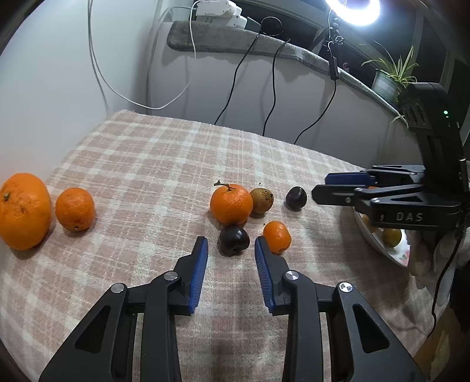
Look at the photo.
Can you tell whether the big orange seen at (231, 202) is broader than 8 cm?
No.
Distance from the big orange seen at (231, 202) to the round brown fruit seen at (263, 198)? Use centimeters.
3.6 cm or so.
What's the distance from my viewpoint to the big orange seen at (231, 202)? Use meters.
It's about 0.145 m away.
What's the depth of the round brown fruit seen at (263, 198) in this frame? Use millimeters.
It's about 164 mm away.
